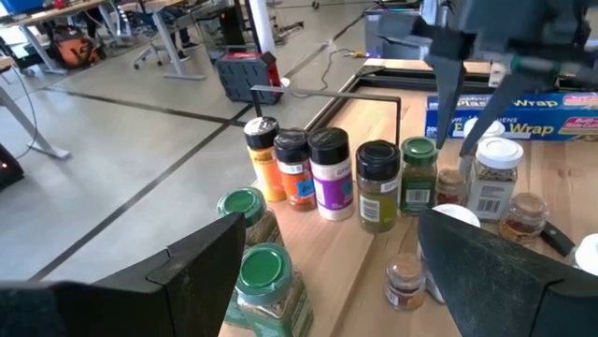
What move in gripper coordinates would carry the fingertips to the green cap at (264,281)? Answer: 36 millimetres to the left, 89 millimetres down, 75 millimetres forward.
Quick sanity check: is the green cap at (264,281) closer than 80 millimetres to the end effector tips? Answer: No.
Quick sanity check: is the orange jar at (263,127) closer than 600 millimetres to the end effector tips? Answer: Yes.
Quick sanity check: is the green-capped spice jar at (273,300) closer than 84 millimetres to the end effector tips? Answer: No.
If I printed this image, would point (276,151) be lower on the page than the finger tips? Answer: No.
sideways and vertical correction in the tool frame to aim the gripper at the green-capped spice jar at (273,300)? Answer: 30 millimetres to the left, 103 millimetres down.
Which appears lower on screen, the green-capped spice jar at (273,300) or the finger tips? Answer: The green-capped spice jar at (273,300).
